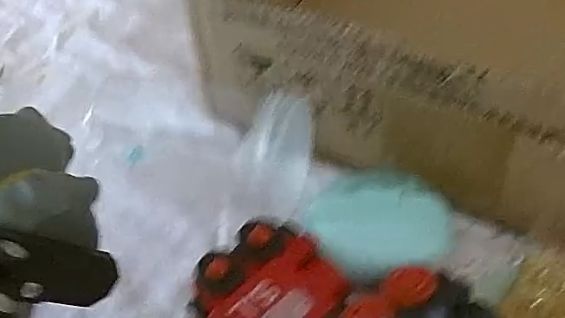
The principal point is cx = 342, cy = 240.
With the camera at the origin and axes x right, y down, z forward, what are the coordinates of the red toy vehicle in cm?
(-2.3, 1.8, 22.2)
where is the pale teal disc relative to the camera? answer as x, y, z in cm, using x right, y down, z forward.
(1.8, -0.7, 24.8)
